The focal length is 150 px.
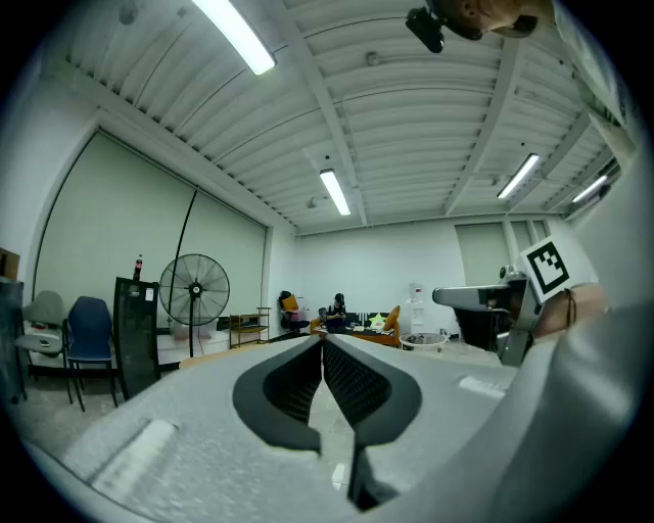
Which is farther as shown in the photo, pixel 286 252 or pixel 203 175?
pixel 286 252

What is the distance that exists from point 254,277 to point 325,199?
6.916 ft

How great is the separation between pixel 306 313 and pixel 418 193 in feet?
11.683

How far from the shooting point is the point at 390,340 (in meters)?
2.383

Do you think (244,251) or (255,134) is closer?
(255,134)

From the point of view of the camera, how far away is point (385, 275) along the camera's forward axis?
3.313 meters

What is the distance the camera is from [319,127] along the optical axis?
4.823ft

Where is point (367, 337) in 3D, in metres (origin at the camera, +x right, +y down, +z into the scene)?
(0.779, 1.364, 2.506)

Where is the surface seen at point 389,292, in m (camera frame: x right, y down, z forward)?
(1.457, 0.706, 3.190)

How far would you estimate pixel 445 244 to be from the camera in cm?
301.7

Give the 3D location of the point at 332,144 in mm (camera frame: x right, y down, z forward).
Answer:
(121, -1496, 1714)

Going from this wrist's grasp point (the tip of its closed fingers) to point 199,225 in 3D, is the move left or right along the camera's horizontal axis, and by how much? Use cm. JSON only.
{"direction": "left", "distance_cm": 189.4}

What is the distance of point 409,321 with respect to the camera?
2.897m

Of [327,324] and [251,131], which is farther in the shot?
[327,324]

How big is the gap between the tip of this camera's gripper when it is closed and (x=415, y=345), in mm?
1950

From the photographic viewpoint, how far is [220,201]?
228.3cm

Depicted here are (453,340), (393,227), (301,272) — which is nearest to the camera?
(453,340)

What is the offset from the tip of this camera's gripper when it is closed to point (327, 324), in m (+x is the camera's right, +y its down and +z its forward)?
(0.075, 1.189, 2.760)

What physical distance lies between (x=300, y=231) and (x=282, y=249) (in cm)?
83.9

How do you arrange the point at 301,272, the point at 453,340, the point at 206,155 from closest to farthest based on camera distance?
the point at 206,155, the point at 453,340, the point at 301,272

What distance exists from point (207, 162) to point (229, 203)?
0.818 m

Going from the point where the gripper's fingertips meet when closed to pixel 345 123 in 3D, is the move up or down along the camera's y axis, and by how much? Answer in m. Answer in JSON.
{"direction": "up", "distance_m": 1.629}

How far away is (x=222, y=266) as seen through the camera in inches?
91.25

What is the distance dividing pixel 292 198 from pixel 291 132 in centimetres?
143.5

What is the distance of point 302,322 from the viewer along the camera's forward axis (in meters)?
3.205

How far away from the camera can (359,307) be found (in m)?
3.319

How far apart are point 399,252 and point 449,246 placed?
121.6 centimetres
